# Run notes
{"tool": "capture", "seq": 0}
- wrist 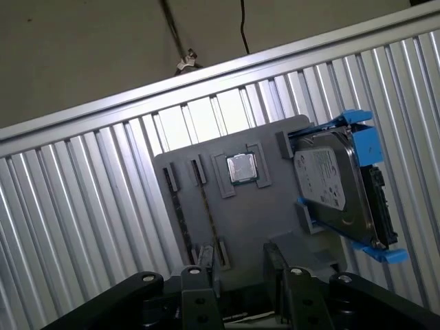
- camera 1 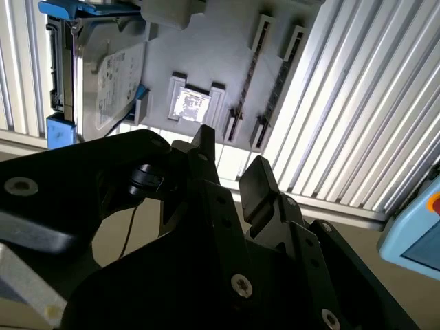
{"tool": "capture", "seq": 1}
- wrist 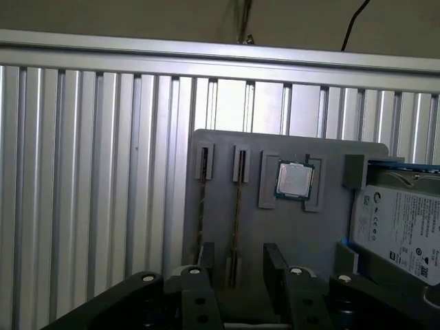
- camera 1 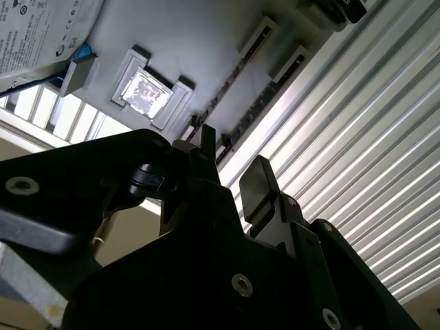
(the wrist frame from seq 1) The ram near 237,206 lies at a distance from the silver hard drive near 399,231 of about 139 mm.
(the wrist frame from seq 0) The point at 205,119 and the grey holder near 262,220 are 149 mm apart.
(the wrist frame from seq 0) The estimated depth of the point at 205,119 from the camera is 351 mm.
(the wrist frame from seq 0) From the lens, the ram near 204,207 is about 346 mm away.
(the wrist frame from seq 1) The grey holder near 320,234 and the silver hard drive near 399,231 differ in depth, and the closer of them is the silver hard drive.
